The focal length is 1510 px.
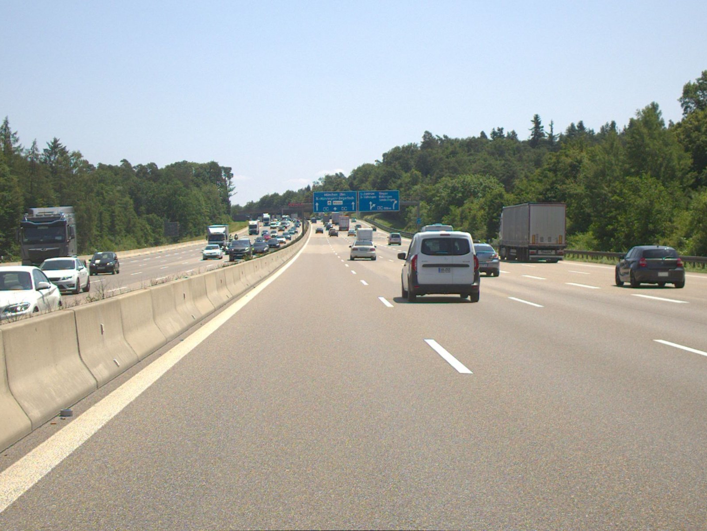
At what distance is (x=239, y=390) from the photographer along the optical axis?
611 inches

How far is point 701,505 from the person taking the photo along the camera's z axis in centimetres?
881

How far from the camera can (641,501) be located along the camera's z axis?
8915 millimetres

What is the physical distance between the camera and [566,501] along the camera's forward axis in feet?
29.4

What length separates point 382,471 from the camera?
1014 centimetres

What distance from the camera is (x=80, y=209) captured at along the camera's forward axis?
254ft

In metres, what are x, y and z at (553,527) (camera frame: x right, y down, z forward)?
(1.07, 1.39, 8.12)

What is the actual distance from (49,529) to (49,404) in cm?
455

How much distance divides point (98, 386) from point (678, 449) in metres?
6.06

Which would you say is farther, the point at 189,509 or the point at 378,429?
the point at 378,429

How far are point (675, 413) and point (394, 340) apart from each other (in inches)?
394

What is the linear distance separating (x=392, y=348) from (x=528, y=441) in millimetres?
10074

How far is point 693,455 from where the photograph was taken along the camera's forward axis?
35.7 ft

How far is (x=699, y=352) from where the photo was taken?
20.9 m

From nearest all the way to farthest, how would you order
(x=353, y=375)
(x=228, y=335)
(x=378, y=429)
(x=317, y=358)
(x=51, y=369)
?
(x=378, y=429)
(x=51, y=369)
(x=353, y=375)
(x=317, y=358)
(x=228, y=335)

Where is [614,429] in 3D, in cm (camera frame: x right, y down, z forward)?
(213, 133, 1239)

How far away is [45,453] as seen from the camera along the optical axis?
35.4ft

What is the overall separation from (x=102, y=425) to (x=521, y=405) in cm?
402

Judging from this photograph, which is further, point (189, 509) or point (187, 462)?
point (187, 462)

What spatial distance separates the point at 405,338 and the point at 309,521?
15656 millimetres

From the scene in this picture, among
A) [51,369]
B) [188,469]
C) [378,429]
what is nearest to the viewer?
[188,469]

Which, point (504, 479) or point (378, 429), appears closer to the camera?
point (504, 479)

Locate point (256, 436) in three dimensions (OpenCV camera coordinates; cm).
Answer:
(-76, 133, 1184)
